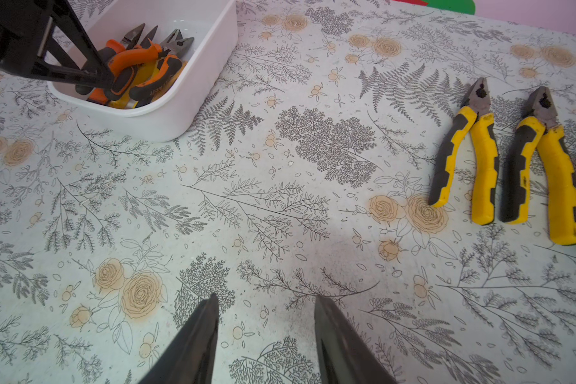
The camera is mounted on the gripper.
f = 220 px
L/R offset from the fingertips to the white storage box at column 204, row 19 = left 9 cm
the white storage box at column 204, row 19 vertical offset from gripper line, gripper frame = up 16 cm
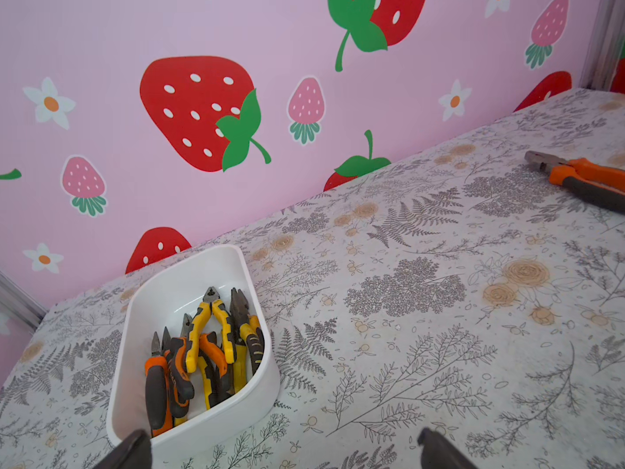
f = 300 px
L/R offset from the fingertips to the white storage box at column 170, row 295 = left 18 cm
